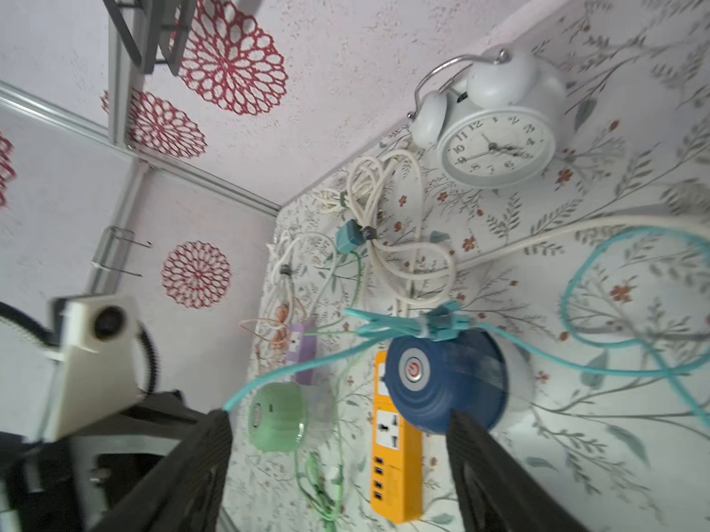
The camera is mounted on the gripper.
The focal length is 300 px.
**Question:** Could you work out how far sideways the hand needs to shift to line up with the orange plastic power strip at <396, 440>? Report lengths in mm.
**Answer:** right: 63 millimeters

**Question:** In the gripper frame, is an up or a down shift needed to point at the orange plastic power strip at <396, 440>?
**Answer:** down

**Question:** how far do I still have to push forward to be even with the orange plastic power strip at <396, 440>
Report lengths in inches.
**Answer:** about 5.9 inches

